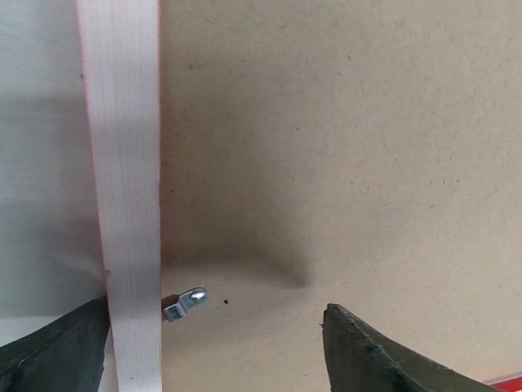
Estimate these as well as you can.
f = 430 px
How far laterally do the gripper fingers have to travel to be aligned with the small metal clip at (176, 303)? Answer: Roughly 15 mm left for the small metal clip at (176, 303).
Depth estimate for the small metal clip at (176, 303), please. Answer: Looks like 157 mm.
